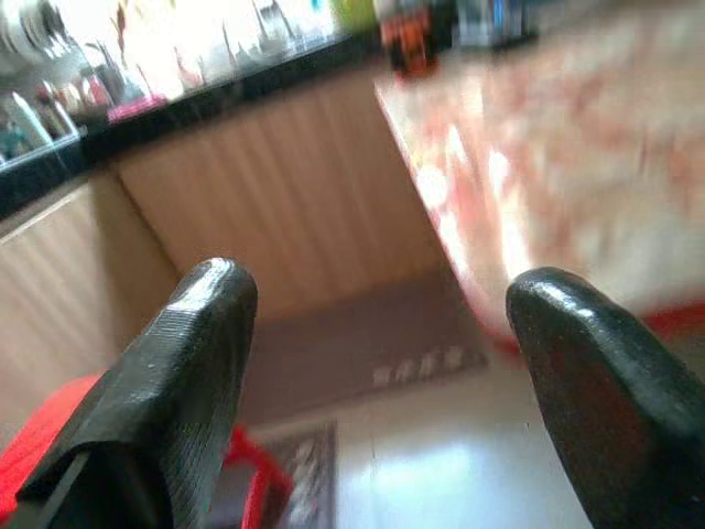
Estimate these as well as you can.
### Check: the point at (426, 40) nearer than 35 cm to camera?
No.

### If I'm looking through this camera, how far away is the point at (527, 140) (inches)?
About 12.8 in.

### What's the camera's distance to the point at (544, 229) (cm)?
About 21.9 cm.

